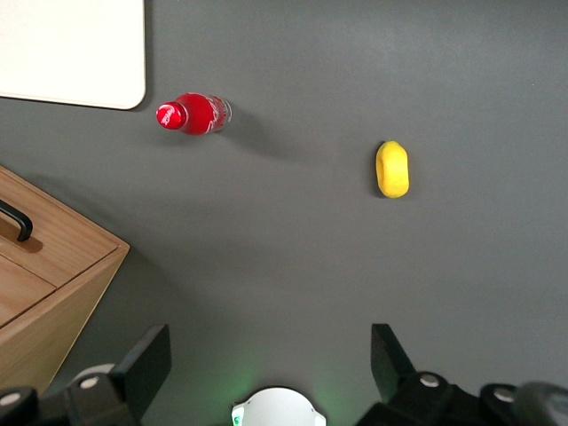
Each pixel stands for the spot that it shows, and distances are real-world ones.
* **measured distance the point at (153, 137) to the point at (439, 42):** 443mm
* **the point at (82, 162) depth from viewpoint:** 544mm
* **the point at (188, 33) depth value:** 483mm
* **the point at (82, 162) / the point at (51, 193) distance:** 80mm
* **the point at (51, 193) distance to camera:** 561mm
* **the point at (8, 235) distance from viewpoint:** 441mm
